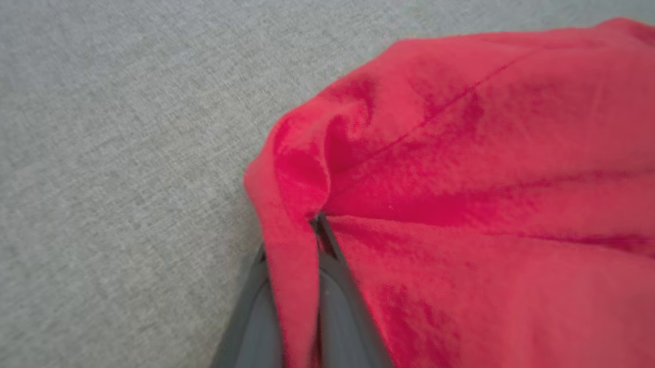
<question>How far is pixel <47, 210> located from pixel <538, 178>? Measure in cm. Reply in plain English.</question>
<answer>The real-world distance between pixel <47, 210> and pixel <538, 178> is approximately 16.2 centimeters.</answer>
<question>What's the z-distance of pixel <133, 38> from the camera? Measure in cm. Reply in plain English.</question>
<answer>The z-distance from the camera to pixel <133, 38> is 11.5 centimeters.</answer>
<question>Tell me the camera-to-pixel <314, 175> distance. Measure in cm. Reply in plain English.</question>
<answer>The range from the camera to pixel <314, 175> is 9.0 centimeters.</answer>
